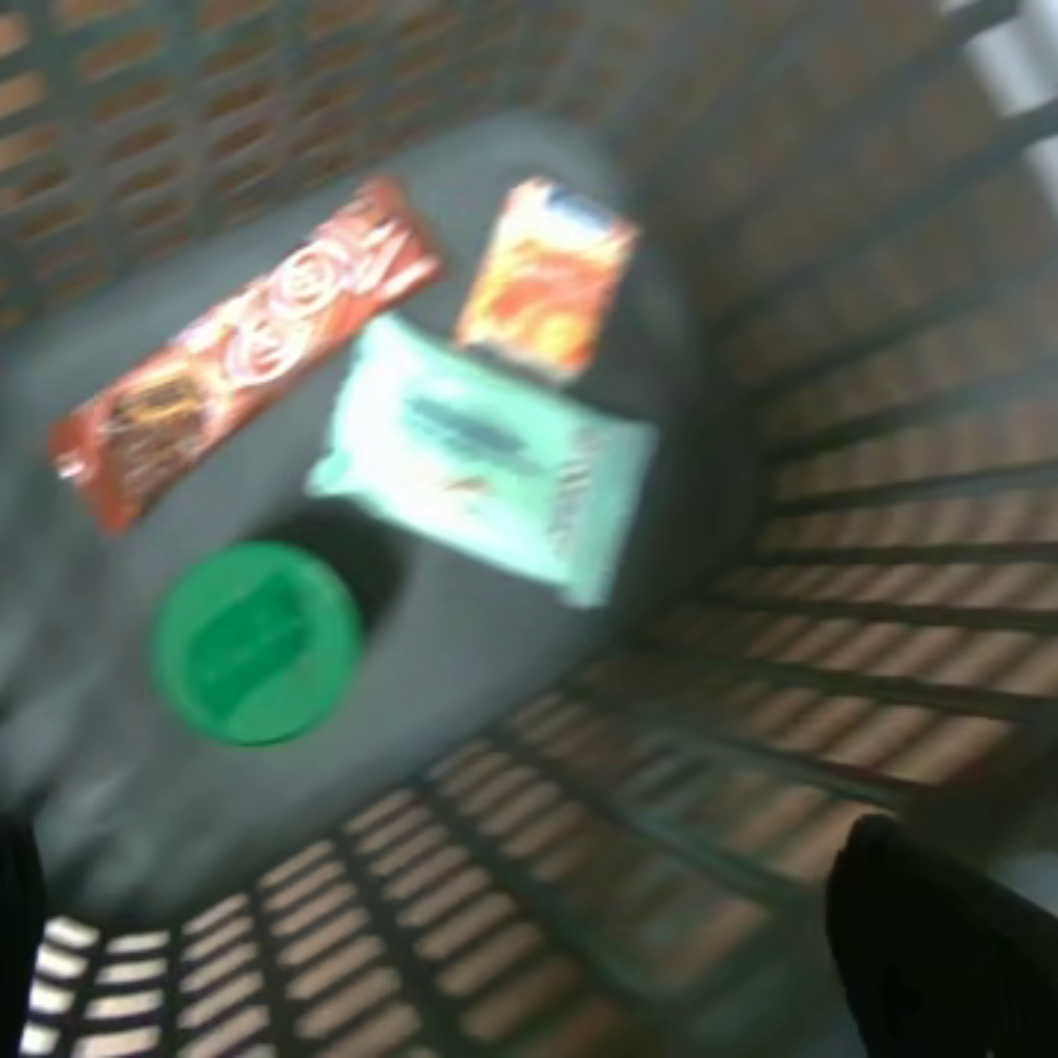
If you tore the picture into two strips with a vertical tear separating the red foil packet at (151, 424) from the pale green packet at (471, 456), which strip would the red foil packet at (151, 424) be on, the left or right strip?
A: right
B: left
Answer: B
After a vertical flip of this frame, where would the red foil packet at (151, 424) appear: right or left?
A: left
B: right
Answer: A
